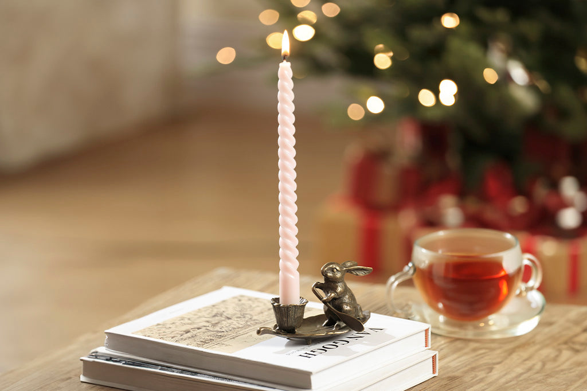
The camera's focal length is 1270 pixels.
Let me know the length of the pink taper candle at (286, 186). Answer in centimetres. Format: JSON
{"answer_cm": 22.3}
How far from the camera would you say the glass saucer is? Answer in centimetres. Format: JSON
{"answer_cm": 124.3}
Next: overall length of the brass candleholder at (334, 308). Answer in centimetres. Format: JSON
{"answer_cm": 11.2}
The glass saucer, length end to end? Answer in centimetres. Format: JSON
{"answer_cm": 12.9}
